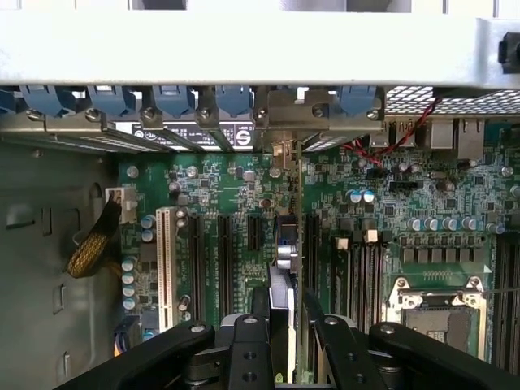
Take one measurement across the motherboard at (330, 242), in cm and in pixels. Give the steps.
Physical size ≈ 27.6 cm
Edge pixels: (121, 242), (498, 242)
Apparent size = 498 − 121 = 377 px
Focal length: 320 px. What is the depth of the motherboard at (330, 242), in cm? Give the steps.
Distance from the camera = focal length × physical size ÷ apparent size = 320 × 27.6 ÷ 377 = 23.4 cm
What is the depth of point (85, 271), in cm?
16.3
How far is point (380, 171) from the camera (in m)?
0.21
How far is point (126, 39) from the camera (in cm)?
7.2
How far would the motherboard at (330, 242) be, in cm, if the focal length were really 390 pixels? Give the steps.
Distance from the camera = focal length × physical size ÷ apparent size = 390 × 27.6 ÷ 377 = 28.6 cm
